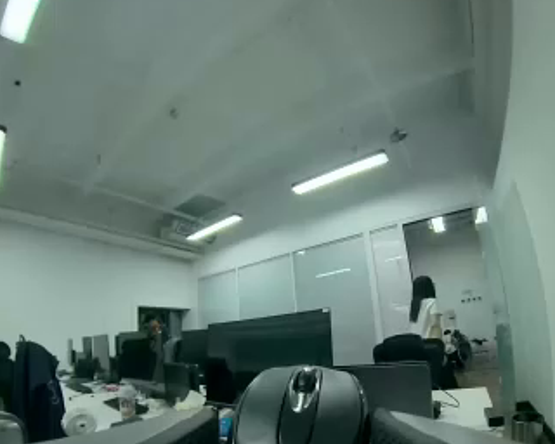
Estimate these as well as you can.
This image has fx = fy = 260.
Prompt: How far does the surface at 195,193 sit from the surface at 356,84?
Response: approximately 10.5 ft

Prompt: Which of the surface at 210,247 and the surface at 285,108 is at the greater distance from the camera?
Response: the surface at 210,247

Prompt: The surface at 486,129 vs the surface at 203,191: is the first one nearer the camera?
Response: yes

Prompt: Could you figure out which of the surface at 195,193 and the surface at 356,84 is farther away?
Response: the surface at 195,193

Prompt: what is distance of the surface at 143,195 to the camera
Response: approximately 16.8 ft

